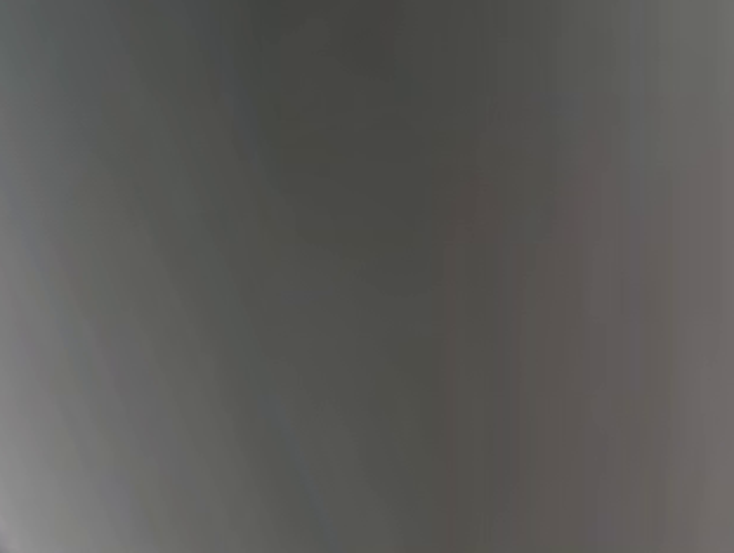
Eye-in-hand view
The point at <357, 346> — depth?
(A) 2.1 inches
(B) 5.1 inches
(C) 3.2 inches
A
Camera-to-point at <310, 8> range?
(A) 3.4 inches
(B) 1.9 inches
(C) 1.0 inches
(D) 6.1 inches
B
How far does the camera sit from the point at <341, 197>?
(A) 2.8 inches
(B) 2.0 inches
B
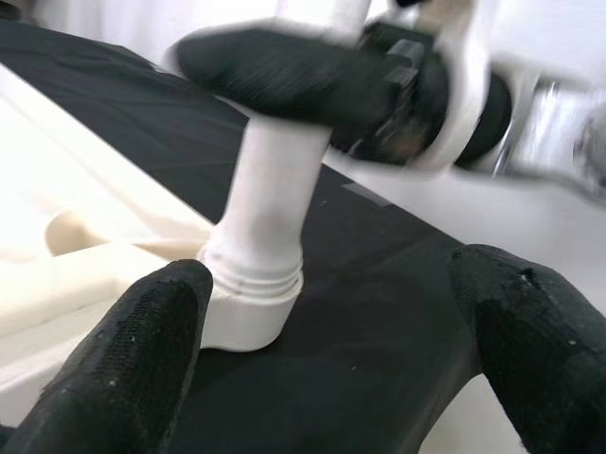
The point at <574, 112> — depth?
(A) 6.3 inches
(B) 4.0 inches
A
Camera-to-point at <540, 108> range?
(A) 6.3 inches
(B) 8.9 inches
A
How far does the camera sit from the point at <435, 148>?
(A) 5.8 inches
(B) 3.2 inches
A
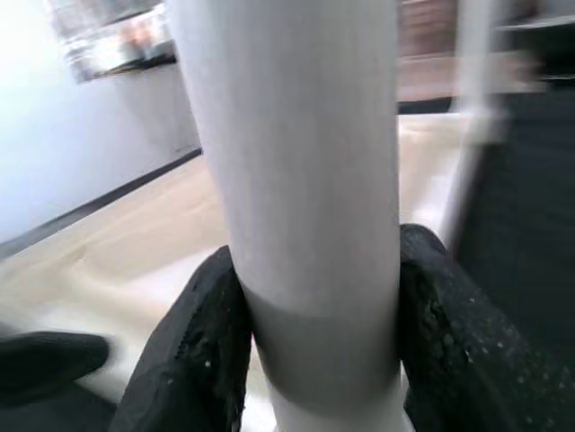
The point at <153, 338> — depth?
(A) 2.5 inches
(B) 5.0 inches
A
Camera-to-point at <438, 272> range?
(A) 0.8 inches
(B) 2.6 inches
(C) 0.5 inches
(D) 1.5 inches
B
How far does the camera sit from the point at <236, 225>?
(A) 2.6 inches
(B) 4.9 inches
A
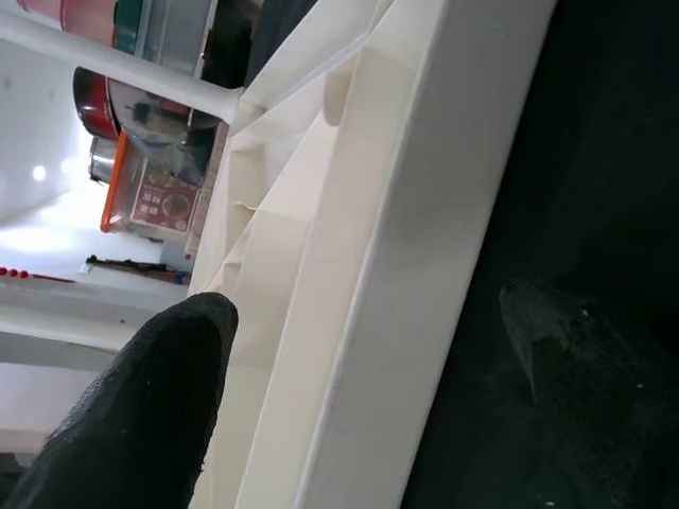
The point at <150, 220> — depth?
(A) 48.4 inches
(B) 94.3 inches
A
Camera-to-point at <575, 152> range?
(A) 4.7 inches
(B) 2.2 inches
A
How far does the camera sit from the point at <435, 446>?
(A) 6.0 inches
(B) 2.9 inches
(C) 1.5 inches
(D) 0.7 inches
A
